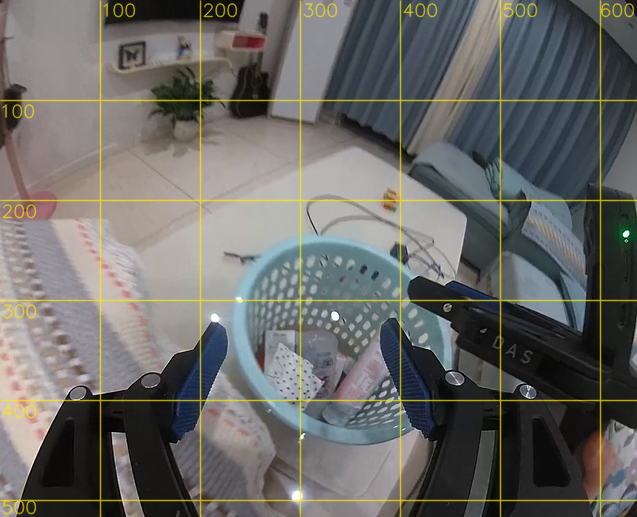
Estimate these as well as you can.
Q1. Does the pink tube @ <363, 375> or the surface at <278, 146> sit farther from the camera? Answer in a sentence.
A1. The surface at <278, 146> is the more distant one.

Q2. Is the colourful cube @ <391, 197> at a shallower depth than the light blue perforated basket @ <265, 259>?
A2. no

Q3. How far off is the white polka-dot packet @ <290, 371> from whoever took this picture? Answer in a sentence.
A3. The white polka-dot packet @ <290, 371> sits about 31.8 cm away.

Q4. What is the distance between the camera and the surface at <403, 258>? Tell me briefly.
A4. About 76.1 cm.

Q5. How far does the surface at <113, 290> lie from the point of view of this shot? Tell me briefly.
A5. Close to 15.9 cm.

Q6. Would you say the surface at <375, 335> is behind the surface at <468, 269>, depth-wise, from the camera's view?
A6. no

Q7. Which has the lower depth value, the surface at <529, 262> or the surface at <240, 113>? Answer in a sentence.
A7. The surface at <529, 262> is closer.

